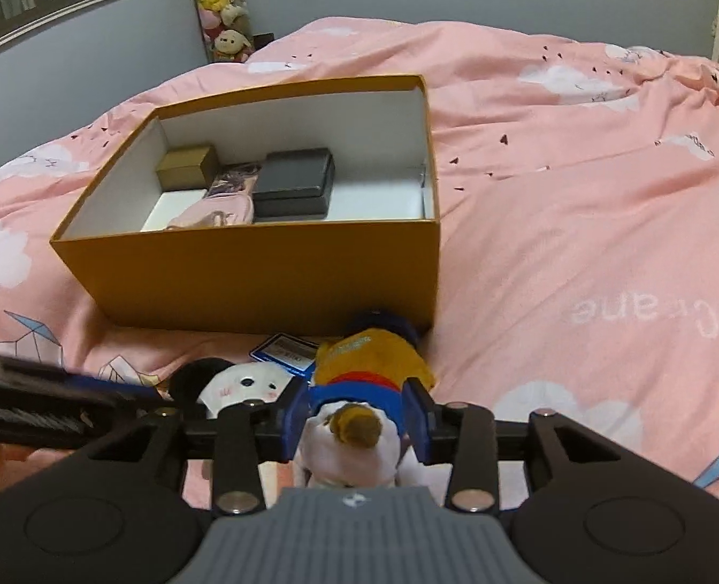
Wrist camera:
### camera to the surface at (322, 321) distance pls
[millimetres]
291 millimetres

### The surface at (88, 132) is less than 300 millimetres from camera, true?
No

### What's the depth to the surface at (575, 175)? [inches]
12.3 inches

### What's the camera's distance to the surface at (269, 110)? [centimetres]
38.0 centimetres

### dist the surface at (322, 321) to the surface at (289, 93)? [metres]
0.236 metres

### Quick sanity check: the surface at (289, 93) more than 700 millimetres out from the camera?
No

